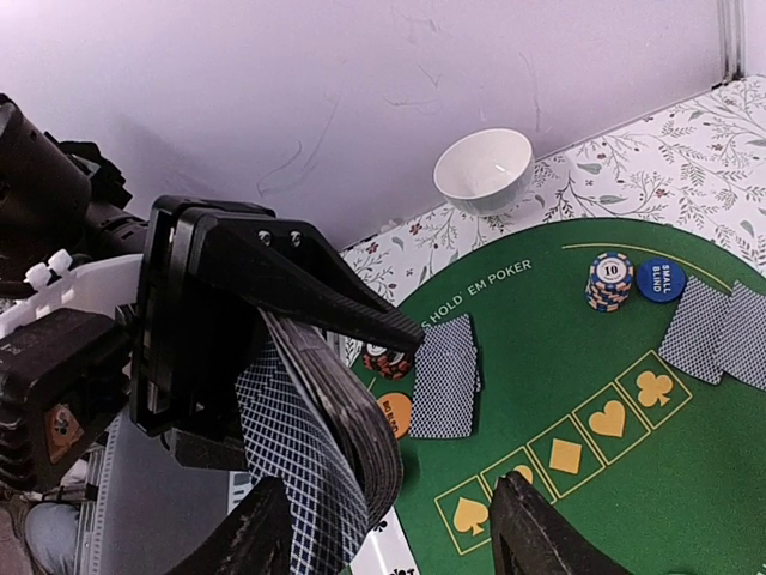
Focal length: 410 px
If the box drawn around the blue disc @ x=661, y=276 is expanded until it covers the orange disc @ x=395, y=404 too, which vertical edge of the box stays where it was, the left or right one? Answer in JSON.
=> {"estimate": "right"}
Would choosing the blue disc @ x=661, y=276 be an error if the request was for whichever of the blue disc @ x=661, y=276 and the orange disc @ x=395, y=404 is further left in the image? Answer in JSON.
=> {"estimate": "yes"}
